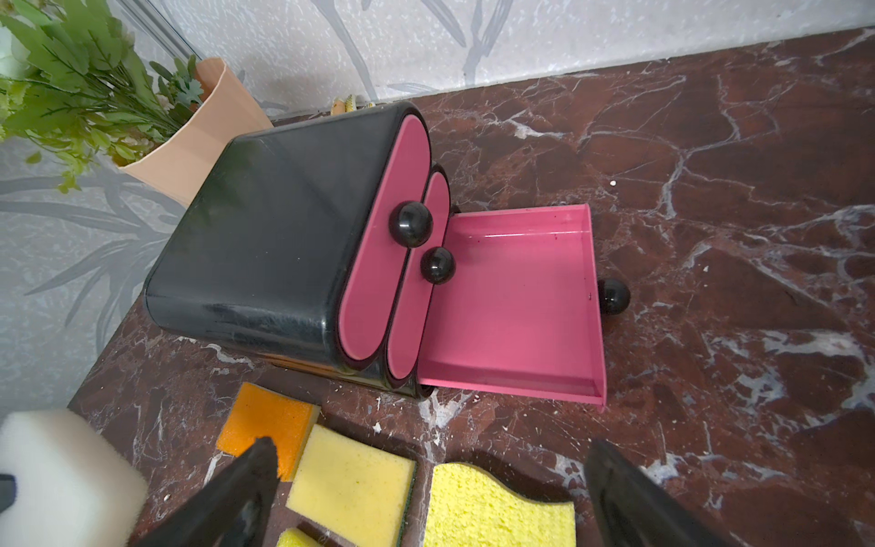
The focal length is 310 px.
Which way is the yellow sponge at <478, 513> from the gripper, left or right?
Right, as far as I can tell.
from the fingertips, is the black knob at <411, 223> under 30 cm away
Yep.
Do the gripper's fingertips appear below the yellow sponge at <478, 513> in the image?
Nope.
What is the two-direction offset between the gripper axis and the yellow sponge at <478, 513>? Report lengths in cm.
Move the gripper 3.9 cm right and 17.1 cm down.
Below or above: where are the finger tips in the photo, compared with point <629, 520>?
The finger tips appear above point <629, 520> in the photo.
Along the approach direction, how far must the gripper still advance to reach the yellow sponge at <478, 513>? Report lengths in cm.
7.3 cm forward.
